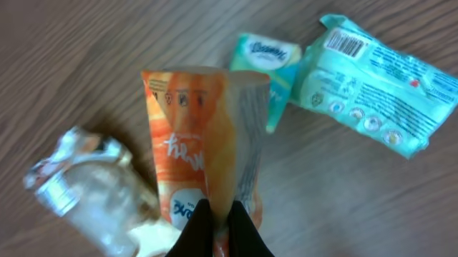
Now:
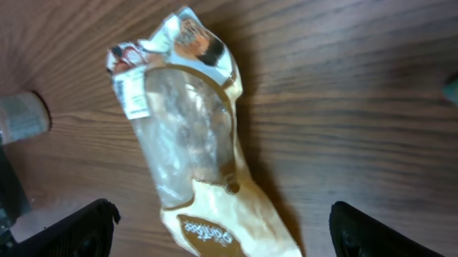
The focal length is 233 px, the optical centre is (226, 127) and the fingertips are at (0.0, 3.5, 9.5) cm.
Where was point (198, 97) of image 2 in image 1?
[104, 175]
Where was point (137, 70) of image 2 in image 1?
[54, 175]
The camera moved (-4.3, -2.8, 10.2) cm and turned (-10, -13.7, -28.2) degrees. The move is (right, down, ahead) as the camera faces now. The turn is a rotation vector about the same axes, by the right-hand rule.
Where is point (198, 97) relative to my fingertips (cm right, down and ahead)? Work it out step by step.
Match in image 1: (104, 175)
Lens distortion: small, but the shift is too small to rely on once the turn is undone
Depth: about 15.1 cm
Right of the camera = (x - centre x) * depth / focal length = (198 - 226) * 15.1 / 233 = -1.8 cm
Down from the camera = (y - centre y) * depth / focal length = (97 - 127) * 15.1 / 233 = -1.9 cm
From the fingertips = (right, down, depth) - fingertips = (-1.8, -1.9, 15.1) - (0.0, 3.5, 9.5) = (-1.8, -5.4, 5.6) cm
Between the fingers? no
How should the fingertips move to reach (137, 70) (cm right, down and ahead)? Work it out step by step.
Match in image 1: (54, 175)
Lens distortion: small
Corrected for the turn = (54, 175) rotated by (10, 13.7, 28.2) degrees = (133, 68)
Parallax in x = 133 - 137 = -4 px, too small to triangulate
Depth: about 17.6 cm
Right of the camera = (x - centre x) * depth / focal length = (137 - 226) * 17.6 / 233 = -6.7 cm
Down from the camera = (y - centre y) * depth / focal length = (70 - 127) * 17.6 / 233 = -4.3 cm
From the fingertips = (right, down, depth) - fingertips = (-6.7, -4.3, 17.6) - (0.0, 3.5, 9.5) = (-6.7, -7.8, 8.1) cm
Between the fingers? no
